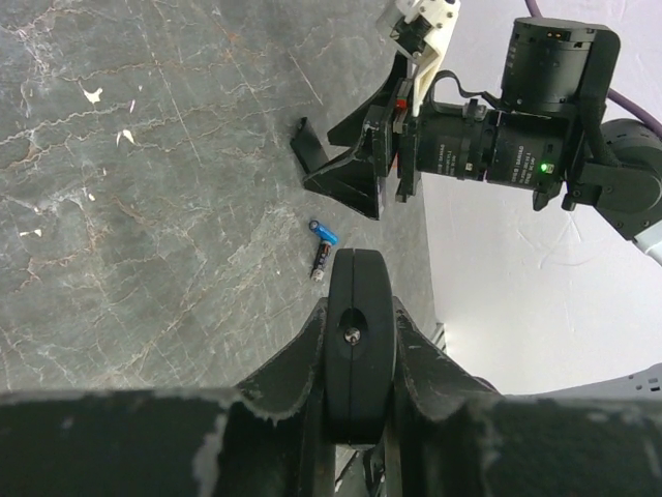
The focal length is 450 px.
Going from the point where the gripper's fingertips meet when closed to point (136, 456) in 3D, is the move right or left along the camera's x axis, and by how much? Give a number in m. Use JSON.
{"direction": "left", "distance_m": 0.024}

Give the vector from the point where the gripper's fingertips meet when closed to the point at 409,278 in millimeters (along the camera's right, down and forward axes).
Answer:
(111, 27, 536)

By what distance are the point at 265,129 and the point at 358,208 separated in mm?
102

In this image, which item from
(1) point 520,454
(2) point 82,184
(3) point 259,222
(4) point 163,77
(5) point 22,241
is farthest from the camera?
(3) point 259,222

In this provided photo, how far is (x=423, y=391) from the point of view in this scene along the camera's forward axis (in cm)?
7.3

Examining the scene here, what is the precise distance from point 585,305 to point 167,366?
701 mm

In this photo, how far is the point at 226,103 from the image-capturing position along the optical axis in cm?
32.4

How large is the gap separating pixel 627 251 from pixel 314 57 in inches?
22.90

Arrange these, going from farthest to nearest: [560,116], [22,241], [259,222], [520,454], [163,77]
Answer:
[259,222] > [560,116] > [163,77] > [22,241] > [520,454]

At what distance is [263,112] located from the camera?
364 millimetres

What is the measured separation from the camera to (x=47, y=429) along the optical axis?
3.5 centimetres

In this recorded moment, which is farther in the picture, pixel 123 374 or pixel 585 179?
pixel 585 179

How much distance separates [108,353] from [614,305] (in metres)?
0.754

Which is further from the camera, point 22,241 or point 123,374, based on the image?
point 123,374

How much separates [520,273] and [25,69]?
0.735 m

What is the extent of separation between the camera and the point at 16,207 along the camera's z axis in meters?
0.201

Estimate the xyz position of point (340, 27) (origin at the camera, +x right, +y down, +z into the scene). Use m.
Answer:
(0.012, -0.248, 0.501)

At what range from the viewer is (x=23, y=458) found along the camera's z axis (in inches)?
1.32

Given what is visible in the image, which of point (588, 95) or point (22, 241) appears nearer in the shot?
point (22, 241)

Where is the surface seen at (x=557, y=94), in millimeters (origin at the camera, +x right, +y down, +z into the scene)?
(152, -104, 289)

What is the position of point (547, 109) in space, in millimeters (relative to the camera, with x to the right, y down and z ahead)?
(149, -96, 295)

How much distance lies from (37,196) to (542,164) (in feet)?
1.003

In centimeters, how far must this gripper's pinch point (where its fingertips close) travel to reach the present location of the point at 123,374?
15.9

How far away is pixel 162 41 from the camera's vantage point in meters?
0.276

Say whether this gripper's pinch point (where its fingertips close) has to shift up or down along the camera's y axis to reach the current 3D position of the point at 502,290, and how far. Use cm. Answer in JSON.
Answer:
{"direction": "down", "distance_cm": 5.6}

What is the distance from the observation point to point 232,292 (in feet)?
1.051

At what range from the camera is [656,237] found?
0.309m
